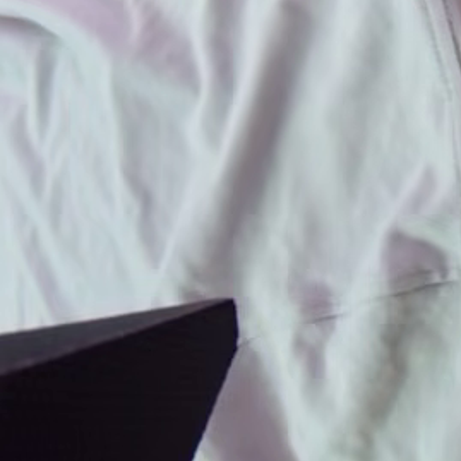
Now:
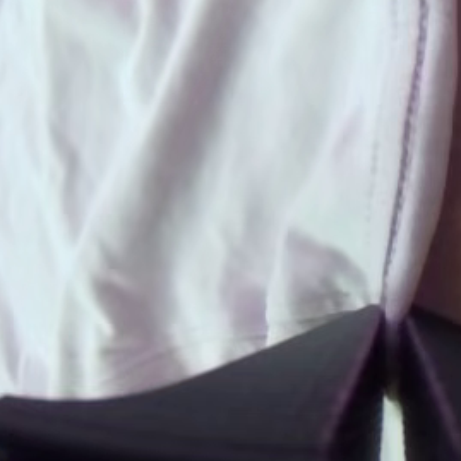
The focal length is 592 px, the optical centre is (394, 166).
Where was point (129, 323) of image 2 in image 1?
hidden
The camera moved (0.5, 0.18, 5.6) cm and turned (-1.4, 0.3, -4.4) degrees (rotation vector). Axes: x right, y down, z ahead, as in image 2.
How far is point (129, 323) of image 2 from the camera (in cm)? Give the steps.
In image 1: hidden, so can't triangulate
Estimated depth ≈ 16.8 cm
